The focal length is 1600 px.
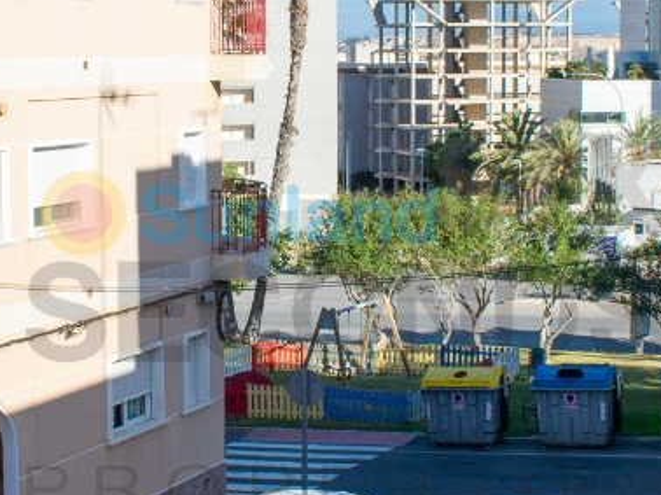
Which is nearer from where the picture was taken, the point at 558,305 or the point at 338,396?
the point at 338,396

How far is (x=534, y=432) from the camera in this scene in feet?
108

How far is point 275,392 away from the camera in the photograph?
123ft

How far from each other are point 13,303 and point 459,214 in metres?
32.6

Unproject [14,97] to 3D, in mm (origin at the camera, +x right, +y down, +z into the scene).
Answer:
(-3750, -1787, 18790)

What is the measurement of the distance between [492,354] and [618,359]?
29.3 ft

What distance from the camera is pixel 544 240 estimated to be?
5115 cm

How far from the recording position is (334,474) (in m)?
29.4

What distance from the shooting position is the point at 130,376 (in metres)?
21.9

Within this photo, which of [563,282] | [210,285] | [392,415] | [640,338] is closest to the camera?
[210,285]

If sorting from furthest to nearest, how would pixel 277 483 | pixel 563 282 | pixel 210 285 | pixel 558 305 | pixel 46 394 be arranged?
pixel 558 305, pixel 563 282, pixel 277 483, pixel 210 285, pixel 46 394

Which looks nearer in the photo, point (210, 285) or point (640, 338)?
point (210, 285)

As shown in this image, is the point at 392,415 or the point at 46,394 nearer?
the point at 46,394

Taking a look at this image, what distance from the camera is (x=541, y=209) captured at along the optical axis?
5733 cm

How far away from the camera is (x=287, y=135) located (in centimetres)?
4781

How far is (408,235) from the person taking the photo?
50811 millimetres

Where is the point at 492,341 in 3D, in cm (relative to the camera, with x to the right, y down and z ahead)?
(614, 359, 6121)

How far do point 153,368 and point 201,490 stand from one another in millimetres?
2534

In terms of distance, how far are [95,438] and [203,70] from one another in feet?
19.1

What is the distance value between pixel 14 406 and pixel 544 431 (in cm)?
1479

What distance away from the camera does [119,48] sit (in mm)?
21011

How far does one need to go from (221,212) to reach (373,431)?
483 inches

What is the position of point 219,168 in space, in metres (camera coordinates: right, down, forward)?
(-1.67, -1.18, 23.93)
